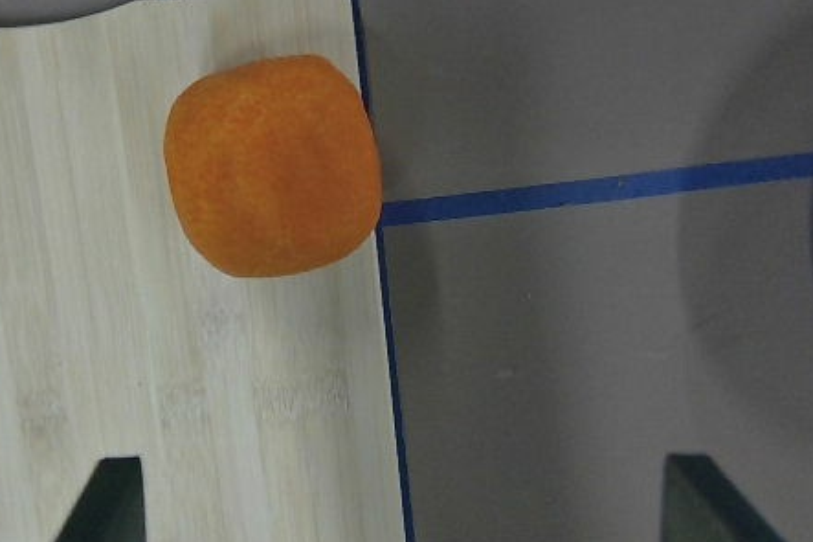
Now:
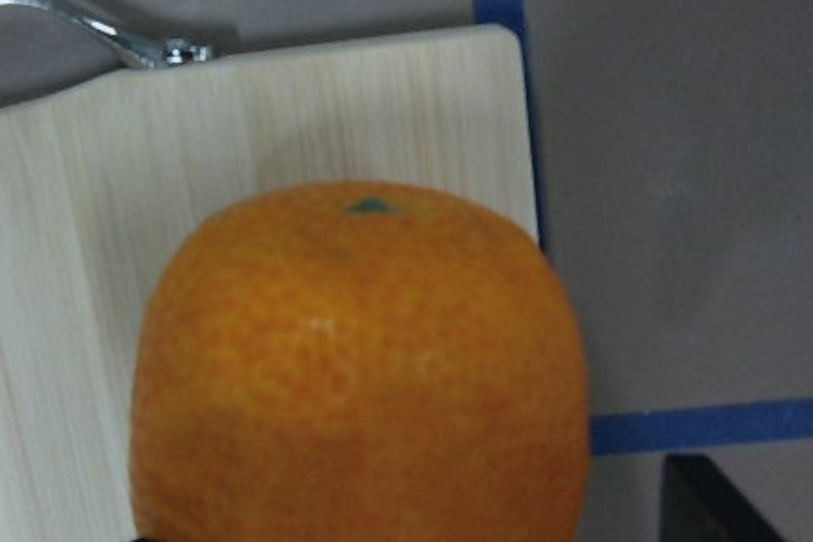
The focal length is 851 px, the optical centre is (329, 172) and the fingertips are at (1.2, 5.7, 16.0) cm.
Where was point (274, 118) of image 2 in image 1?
[224, 26]
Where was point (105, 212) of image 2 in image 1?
[132, 76]
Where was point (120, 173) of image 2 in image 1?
[141, 54]
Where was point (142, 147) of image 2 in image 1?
[153, 41]
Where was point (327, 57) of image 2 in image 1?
out of view
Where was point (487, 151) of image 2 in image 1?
[333, 45]
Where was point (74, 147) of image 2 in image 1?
[116, 40]
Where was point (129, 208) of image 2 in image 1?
[145, 74]
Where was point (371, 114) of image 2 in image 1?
[275, 25]
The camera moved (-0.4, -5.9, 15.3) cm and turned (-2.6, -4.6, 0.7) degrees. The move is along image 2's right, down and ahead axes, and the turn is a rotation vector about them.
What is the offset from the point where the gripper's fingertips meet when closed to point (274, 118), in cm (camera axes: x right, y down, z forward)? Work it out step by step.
Match in image 1: (224, 26)
Lens distortion: small
Without the rotation = (224, 26) rotated by (2.6, 4.6, -0.7) degrees = (290, -12)
Disparity in y = -12 − 118 = -130 px
Pixels from centre = -12 − 172 = -184 px
Depth = (focal length × move down − pixels from centre × move ahead) ÷ disparity = (851 × (-5.9) − (-184) × 15.3) ÷ (-130) = (-5020.9 − (-2815.2)) ÷ (-130) = -2205.7 ÷ (-130) = 17.0 cm
Right of the camera = (x − centre x) × depth ÷ focal length = (274 − 329) × 17.0 ÷ 851 = -1.1 cm
Down from the camera = (y − centre y) × depth ÷ focal length = (118 − 172) × 17.0 ÷ 851 = -1.1 cm
From the fingertips = (right, down, depth) − fingertips = (-1.1, -1.1, 17.0) − (1.2, 5.7, 16.0) = (-2.3, -6.8, 1.0) cm
Between the fingers? no
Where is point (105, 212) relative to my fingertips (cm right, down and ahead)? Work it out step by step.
Match in image 1: (132, 76)
Lens distortion: small
Without the rotation = (132, 76) rotated by (2.6, 4.6, -0.7) degrees = (200, 40)
Disparity in y = 40 − 212 = -172 px
Pixels from centre = 40 − 172 = -132 px
Depth = (focal length × move down − pixels from centre × move ahead) ÷ disparity = (851 × (-5.9) − (-132) × 15.3) ÷ (-172) = (-5020.9 − (-2019.6)) ÷ (-172) = -3001.3 ÷ (-172) = 17.4 cm
Right of the camera = (x − centre x) × depth ÷ focal length = (105 − 329) × 17.4 ÷ 851 = -4.6 cm
Down from the camera = (y − centre y) × depth ÷ focal length = (212 − 172) × 17.4 ÷ 851 = 0.8 cm
From the fingertips = (right, down, depth) − fingertips = (-4.6, 0.8, 17.4) − (1.2, 5.7, 16.0) = (-5.8, -4.9, 1.4) cm
Between the fingers? no
